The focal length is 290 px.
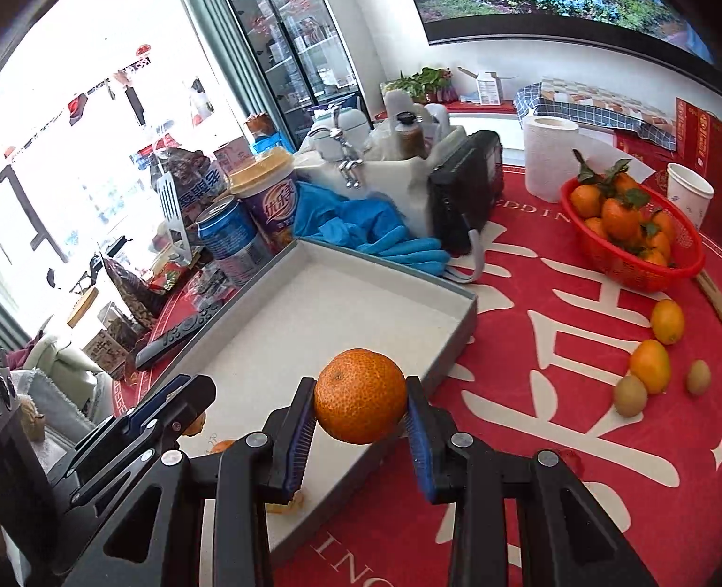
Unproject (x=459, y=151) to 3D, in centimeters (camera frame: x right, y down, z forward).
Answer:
(9.7, -14.0, 24.9)

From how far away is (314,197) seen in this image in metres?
0.307

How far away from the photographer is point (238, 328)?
282 millimetres

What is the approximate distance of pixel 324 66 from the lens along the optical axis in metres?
1.626

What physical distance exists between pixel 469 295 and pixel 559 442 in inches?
4.51

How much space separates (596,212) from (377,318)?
0.229 meters

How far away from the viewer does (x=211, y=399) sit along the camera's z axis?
149 millimetres

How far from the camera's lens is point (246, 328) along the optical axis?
282 millimetres

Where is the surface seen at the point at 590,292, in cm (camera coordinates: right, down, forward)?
(19.7, -0.4, 19.2)

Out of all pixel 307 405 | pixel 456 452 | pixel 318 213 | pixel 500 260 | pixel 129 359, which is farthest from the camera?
pixel 129 359

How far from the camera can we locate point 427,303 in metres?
0.225

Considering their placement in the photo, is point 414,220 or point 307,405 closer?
point 307,405

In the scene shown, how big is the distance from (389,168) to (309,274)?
140mm

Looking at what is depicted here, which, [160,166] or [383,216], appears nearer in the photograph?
[383,216]

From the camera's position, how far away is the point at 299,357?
0.777 ft

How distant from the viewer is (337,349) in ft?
0.757

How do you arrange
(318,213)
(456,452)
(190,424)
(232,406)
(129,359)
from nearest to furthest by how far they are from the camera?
(456,452)
(190,424)
(232,406)
(318,213)
(129,359)

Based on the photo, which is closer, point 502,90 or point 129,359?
point 129,359

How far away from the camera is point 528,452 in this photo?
0.435 feet

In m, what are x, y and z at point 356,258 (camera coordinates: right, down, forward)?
(-0.004, -0.031, 0.257)

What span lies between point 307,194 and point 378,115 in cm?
174.1

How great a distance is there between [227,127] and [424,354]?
279.3 cm

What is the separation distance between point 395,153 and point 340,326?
0.532 ft
